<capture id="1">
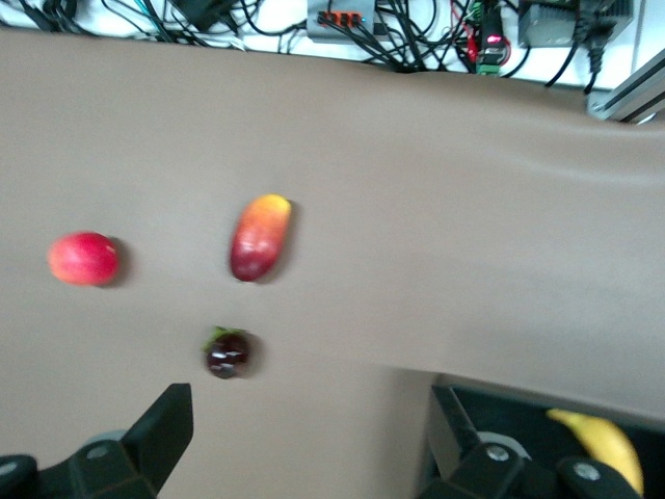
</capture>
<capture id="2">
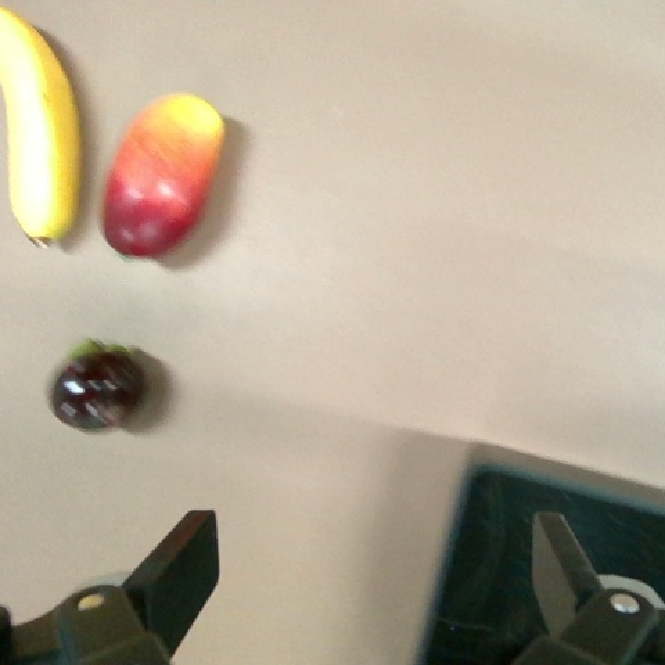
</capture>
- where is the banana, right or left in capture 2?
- left
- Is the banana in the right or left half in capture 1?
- right
